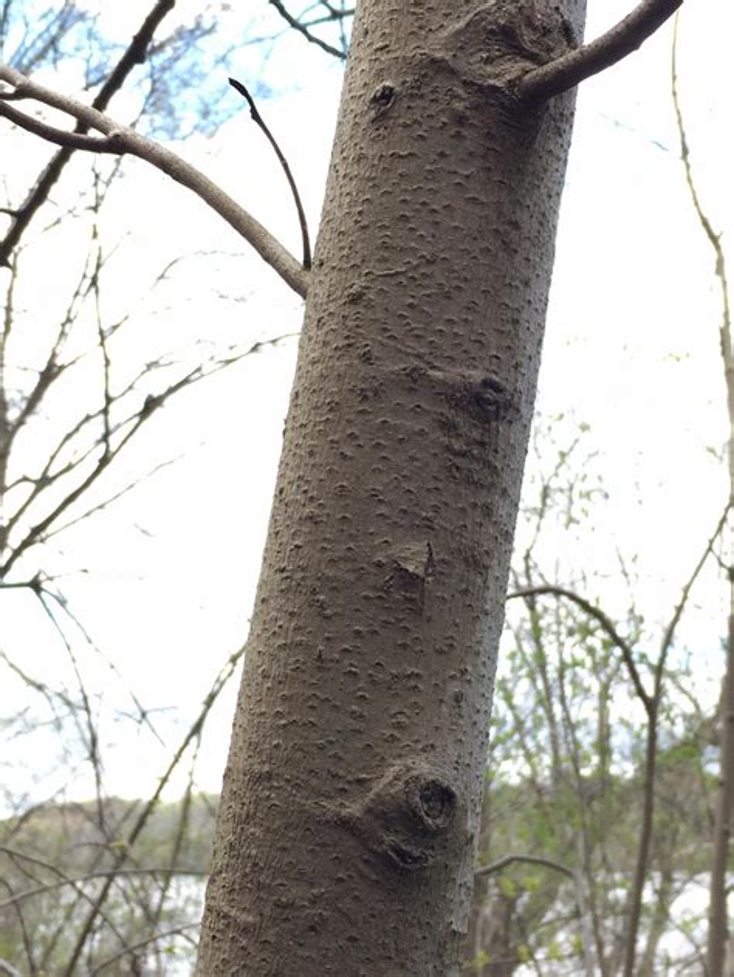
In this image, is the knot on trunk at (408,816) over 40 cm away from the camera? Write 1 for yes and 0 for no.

1

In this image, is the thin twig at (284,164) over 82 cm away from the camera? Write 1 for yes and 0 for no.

1

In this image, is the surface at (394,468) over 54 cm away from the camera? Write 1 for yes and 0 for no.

1

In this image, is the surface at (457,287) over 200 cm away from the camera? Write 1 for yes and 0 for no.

0

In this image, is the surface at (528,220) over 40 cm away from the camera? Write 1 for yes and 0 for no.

1

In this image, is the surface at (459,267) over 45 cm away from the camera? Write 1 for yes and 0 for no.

1

